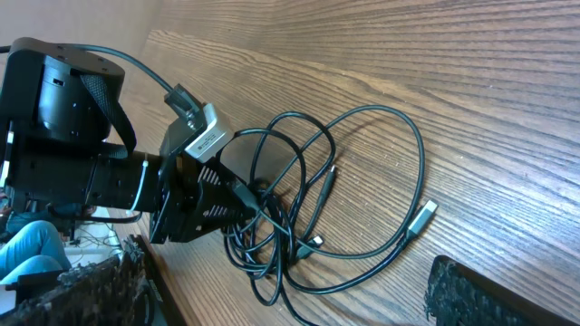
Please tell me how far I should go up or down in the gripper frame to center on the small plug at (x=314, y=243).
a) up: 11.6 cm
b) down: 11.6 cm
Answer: b
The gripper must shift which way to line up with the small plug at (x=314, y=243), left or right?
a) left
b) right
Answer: b
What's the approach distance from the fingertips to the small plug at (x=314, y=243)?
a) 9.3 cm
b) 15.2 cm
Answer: b
